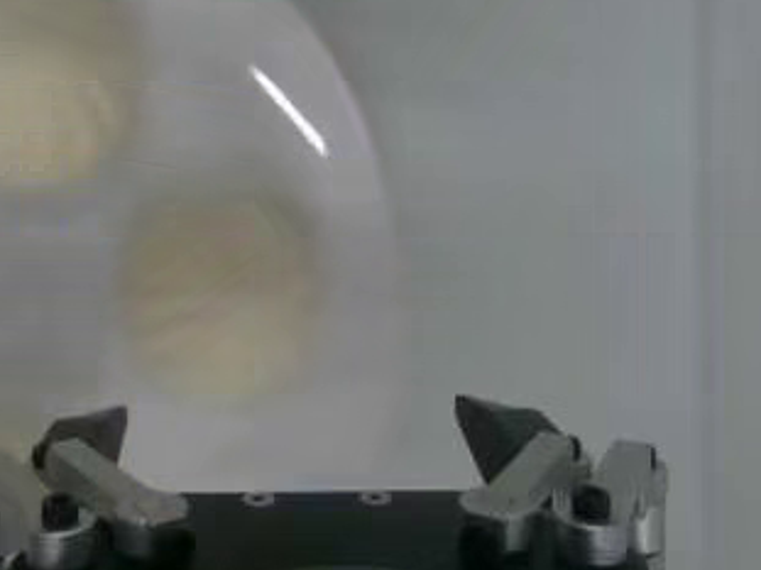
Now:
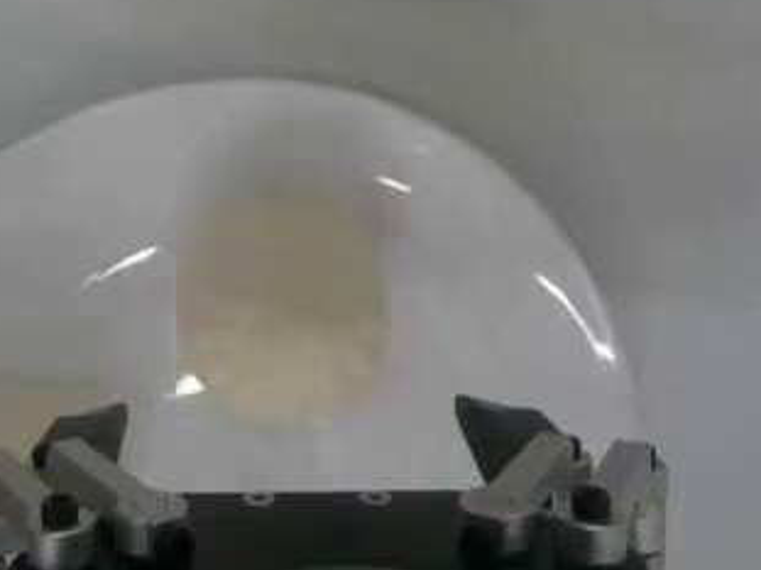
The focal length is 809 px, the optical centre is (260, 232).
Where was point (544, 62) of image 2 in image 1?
out of view
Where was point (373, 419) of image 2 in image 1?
[134, 197]
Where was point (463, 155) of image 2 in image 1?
out of view
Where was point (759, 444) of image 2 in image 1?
[497, 230]
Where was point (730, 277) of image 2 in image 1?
[456, 79]
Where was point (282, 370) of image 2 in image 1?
[36, 145]
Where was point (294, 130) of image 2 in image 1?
out of view
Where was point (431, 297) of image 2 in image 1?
[182, 75]
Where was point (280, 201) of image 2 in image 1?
out of view
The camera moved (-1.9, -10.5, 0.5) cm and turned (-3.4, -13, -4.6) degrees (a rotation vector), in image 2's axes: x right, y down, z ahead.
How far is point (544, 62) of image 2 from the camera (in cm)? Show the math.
Same point in image 1: out of view, so can't triangulate
Estimated depth ≈ 32.8 cm
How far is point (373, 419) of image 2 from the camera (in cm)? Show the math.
Same point in image 1: (134, 197)
Lens distortion: small
Without the rotation = (134, 197) rotated by (3.4, 13, 4.6) degrees = (324, 146)
Disparity in y = 146 − 419 = -273 px
Pixels from centre = 146 − 232 = -86 px
Depth = (focal length × move down − pixels from centre × move ahead) / disparity = (809 × (-10.5) − (-86) × 0.5) / (-273) = (-8494.5 − (-43)) / (-273) = -8451.5 / (-273) = 31.0 cm
